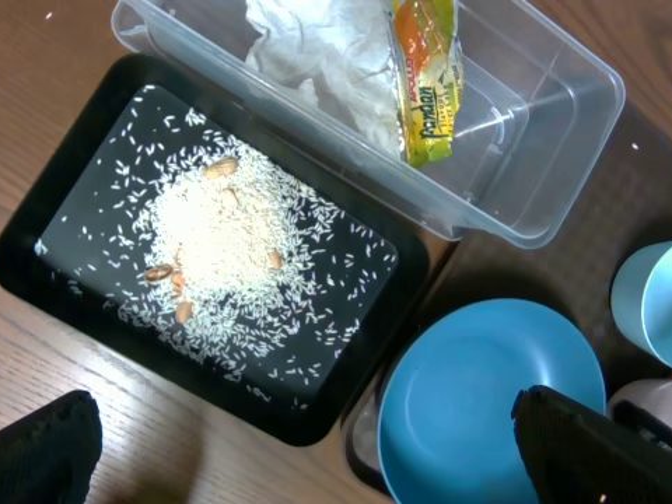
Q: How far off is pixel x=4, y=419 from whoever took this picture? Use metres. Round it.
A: approximately 0.33 metres
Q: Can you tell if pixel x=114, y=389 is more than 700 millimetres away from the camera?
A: no
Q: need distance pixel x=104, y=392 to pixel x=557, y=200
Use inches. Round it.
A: approximately 14 inches
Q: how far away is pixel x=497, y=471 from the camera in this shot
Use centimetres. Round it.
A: approximately 42 centimetres
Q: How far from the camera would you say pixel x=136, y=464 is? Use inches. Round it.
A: approximately 14 inches
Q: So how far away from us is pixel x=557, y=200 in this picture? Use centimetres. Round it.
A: approximately 32 centimetres
